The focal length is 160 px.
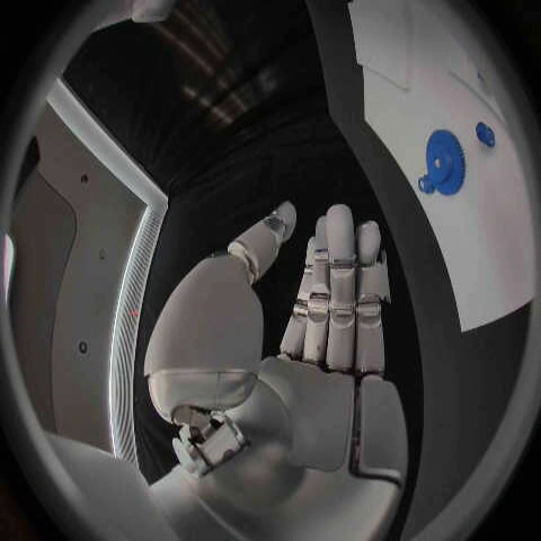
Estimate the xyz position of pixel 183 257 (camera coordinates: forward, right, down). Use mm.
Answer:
(1060, -683, -79)

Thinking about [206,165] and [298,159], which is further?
[206,165]

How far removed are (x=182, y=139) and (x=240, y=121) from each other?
51.5 cm

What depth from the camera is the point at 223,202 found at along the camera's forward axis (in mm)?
1034

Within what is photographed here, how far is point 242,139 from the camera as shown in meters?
1.088

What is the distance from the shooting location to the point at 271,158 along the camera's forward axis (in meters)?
0.963

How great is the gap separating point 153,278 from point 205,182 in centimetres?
85.8

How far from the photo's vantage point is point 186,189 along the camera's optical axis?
51.60 inches

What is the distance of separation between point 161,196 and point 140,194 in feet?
0.801

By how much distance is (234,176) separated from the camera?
41.85 inches

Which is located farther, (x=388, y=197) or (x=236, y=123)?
(x=236, y=123)

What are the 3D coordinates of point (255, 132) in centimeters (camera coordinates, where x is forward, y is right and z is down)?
(104.4, -13.7, -88.9)

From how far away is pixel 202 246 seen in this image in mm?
1001

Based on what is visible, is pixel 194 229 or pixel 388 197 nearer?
pixel 388 197

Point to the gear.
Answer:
(445,161)

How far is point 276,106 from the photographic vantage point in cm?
92.6

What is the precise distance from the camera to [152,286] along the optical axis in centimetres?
115.2

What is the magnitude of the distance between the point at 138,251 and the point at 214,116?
1161mm
